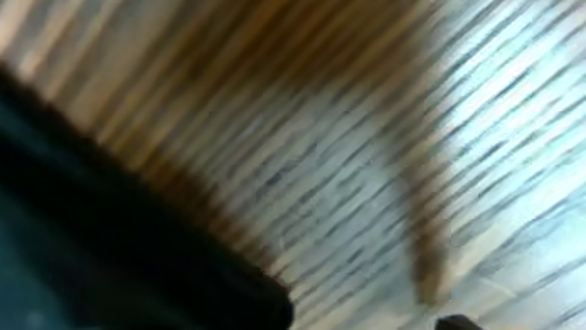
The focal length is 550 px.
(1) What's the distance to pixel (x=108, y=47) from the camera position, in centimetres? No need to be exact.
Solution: 7 centimetres
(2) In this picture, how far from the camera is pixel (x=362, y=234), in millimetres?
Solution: 94 millimetres
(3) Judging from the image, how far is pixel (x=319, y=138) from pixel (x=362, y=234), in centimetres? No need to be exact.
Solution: 2 centimetres
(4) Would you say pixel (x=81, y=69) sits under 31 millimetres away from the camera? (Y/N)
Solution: N
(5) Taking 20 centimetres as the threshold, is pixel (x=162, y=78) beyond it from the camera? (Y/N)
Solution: N
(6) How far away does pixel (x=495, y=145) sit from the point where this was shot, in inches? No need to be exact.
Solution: 3 inches
